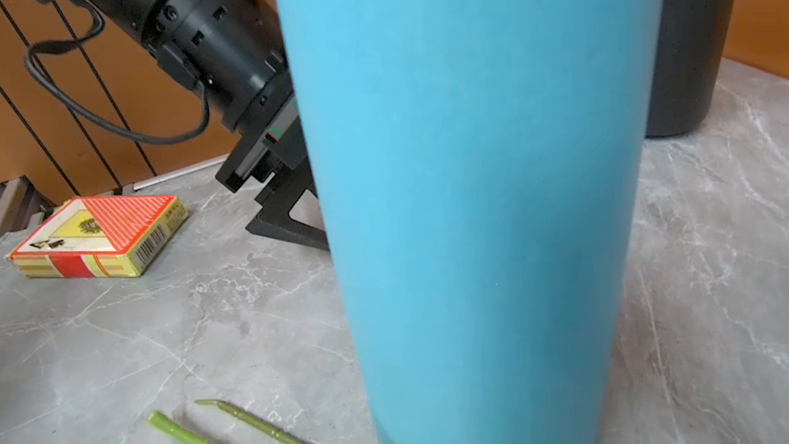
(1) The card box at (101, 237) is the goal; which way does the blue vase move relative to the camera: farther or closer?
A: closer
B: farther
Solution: B
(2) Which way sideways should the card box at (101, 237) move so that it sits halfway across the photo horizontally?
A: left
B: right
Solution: B
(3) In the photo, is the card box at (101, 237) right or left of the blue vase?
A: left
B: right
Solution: A
